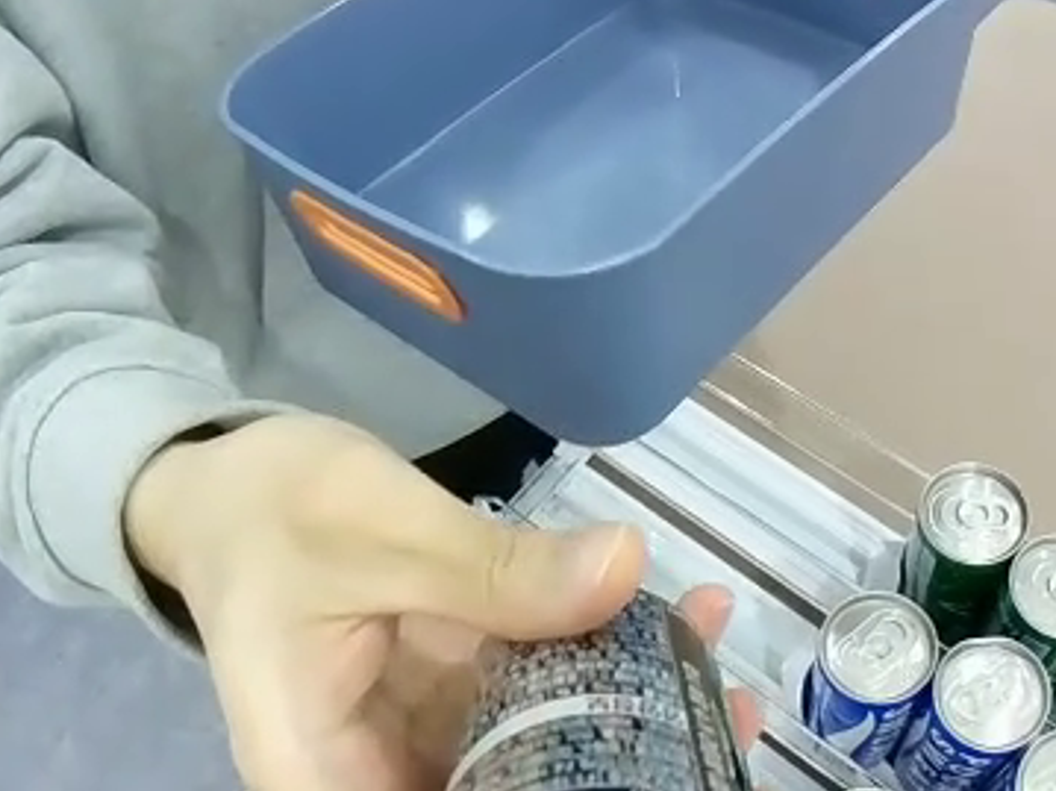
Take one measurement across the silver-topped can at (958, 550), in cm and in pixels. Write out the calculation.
Actual size ≈ 4.6 cm
Edges: (915, 531), (1007, 572)
Size in the image = √((1007 − 915)² + (572 − 531)²) = 101 px
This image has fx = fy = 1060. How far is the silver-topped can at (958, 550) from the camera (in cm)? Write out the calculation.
Distance = focal length × actual size / size in the image = 1060 × 4.6 / 101 = 48.3 cm
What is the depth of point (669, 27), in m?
0.479
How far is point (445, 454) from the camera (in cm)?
70.2
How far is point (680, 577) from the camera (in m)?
0.612
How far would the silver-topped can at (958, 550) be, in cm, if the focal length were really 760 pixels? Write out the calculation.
Distance = focal length × actual size / size in the image = 760 × 4.6 / 101 = 34.6 cm
